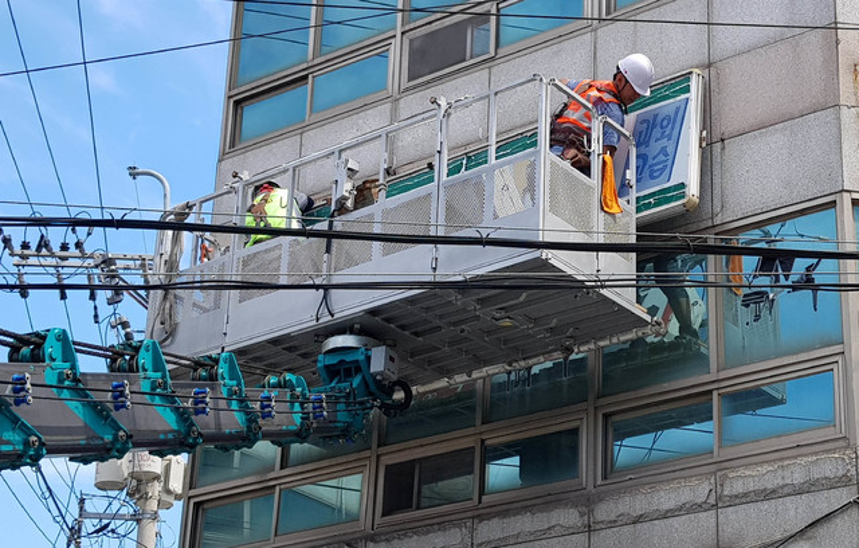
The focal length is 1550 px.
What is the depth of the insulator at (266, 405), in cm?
1384.4
